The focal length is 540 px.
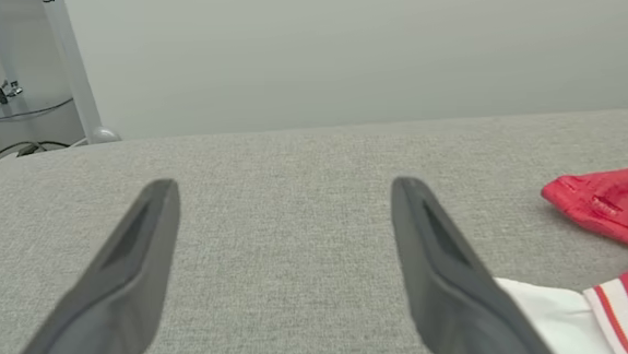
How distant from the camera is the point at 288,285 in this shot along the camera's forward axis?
274mm

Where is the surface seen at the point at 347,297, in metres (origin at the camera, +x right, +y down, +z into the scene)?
(0.016, 0.059, 0.265)

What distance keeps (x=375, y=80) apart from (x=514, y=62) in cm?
16.0

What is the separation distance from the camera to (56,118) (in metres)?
1.335

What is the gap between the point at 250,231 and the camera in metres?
0.312

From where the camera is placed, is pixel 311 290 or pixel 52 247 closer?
pixel 311 290

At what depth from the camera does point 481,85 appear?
654 millimetres

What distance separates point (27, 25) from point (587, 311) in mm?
2348

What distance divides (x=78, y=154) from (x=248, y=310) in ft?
0.838

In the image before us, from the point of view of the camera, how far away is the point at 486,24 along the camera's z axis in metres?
0.612

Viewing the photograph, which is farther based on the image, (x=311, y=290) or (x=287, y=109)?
(x=287, y=109)

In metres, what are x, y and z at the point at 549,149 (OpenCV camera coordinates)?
(0.158, -0.019, 0.375)

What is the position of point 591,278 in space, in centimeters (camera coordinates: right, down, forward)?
(13.2, 4.8, 26.8)

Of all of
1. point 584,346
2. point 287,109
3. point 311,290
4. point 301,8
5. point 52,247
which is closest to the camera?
point 584,346

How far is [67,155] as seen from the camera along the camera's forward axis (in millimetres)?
439

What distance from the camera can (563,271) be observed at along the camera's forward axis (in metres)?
0.272

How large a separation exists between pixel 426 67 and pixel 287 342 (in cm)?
47.1

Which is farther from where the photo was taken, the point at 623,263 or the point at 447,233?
the point at 623,263

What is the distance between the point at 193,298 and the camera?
0.270 meters

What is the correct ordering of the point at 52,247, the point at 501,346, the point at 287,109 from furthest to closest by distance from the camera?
the point at 287,109 → the point at 52,247 → the point at 501,346

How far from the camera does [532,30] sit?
61.5 centimetres

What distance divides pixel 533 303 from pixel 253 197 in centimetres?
17.2

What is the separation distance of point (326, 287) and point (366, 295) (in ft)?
0.067
